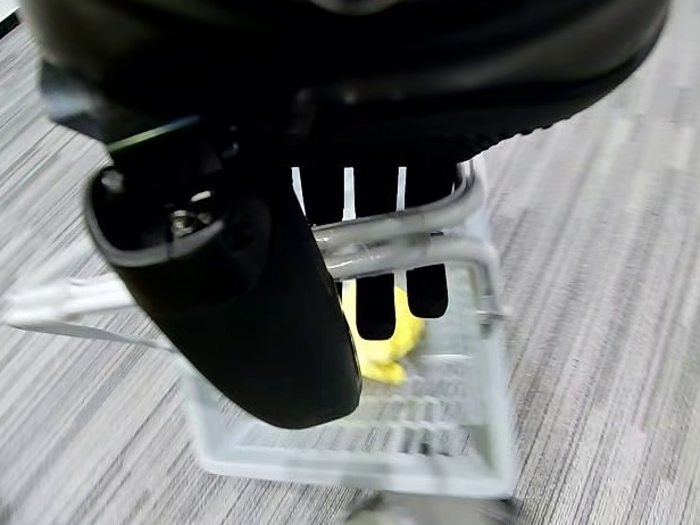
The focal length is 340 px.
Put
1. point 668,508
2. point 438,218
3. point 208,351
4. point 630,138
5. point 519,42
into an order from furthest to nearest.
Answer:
point 630,138 → point 668,508 → point 438,218 → point 208,351 → point 519,42

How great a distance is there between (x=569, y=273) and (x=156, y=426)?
84.0 cm

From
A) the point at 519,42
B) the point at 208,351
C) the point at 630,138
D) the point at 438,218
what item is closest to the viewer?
the point at 519,42

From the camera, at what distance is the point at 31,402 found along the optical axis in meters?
0.710

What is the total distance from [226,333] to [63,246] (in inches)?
44.26

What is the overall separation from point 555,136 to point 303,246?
949 mm

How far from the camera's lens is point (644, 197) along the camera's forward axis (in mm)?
711

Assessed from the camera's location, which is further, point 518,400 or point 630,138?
point 630,138

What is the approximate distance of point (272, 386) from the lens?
3.08 inches

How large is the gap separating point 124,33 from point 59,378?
945 mm

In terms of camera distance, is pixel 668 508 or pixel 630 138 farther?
pixel 630 138

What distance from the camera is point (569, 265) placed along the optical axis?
66.8cm

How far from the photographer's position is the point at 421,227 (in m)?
0.096

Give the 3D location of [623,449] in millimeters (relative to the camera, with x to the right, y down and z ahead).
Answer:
(417, 285, 514)

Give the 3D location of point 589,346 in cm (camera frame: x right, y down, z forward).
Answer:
(41.4, 14.5, 59.2)

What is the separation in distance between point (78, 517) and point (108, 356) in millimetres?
291

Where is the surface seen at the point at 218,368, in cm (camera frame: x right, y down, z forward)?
(-2.8, 2.2, 7.2)

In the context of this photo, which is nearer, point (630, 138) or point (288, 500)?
point (288, 500)

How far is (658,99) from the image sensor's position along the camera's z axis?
826 millimetres

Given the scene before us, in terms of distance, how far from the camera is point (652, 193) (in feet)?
2.334

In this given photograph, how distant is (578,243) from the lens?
0.686m

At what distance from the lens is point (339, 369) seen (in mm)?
87

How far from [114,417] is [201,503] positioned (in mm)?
256
